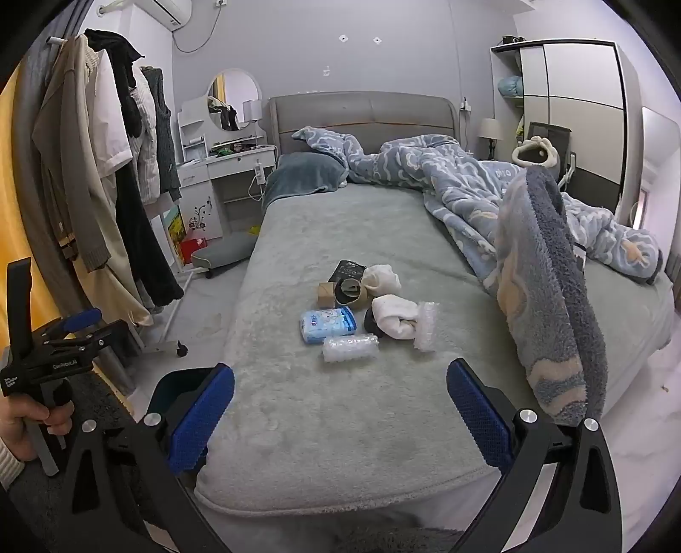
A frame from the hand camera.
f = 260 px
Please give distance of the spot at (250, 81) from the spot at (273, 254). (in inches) approximately 70.9 in
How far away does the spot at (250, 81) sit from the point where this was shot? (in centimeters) approximately 146.3 cm
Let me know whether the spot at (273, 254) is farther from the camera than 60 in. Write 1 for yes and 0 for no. 0
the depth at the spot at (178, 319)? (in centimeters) approximately 111.9 cm
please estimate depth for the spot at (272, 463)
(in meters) approximately 0.207 m
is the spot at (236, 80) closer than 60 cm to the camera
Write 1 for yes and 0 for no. 0
